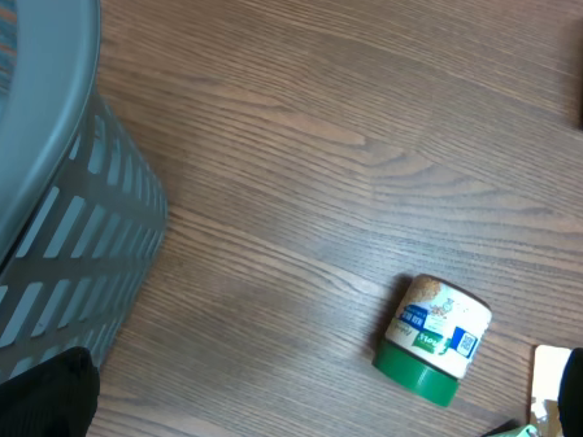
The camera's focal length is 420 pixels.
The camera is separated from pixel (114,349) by 36 centimetres.
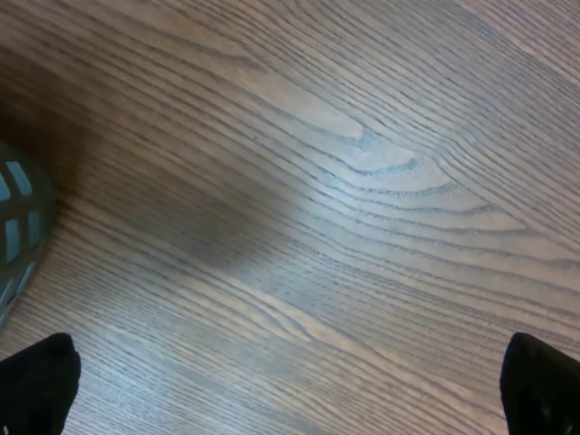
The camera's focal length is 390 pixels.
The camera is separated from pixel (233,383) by 26 centimetres.
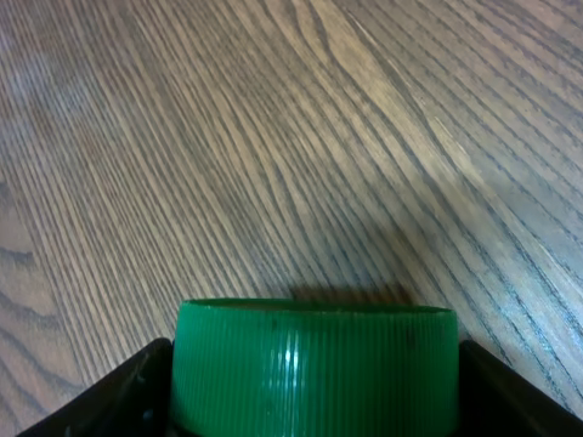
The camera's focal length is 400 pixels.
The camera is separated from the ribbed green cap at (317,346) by 6 centimetres.
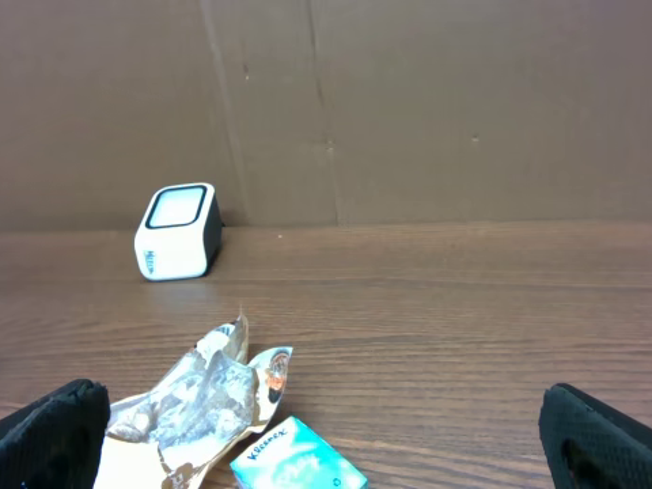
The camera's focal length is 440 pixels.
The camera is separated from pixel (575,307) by 40 centimetres.
